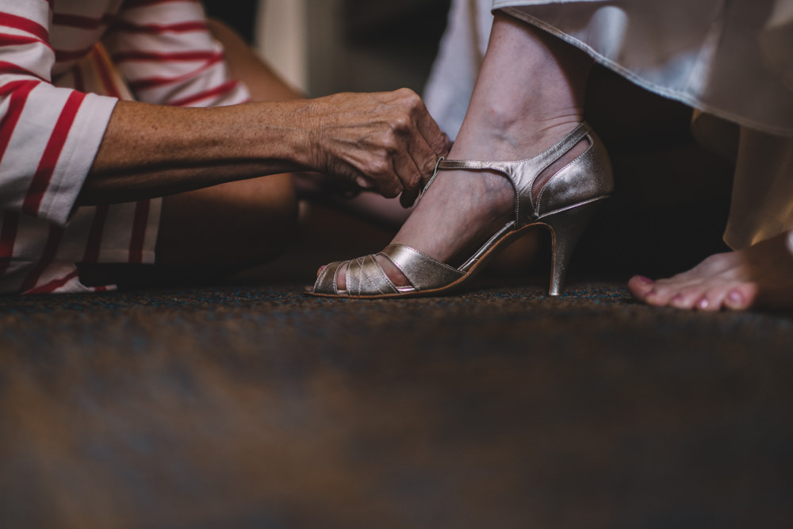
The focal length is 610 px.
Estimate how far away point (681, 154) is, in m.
0.566
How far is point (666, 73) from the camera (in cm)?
39.6
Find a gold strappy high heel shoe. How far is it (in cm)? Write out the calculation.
Location: (546, 211)
Edges: (306, 292), (611, 168)
Size in the image = sqrt((611 - 306)^2 + (292 - 168)^2) = 329 px
True size ≈ 23.0 cm
Distance = focal length * true size / size in the image = 610 * 23.0 / 329 = 42.6 cm
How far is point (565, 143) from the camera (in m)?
0.427
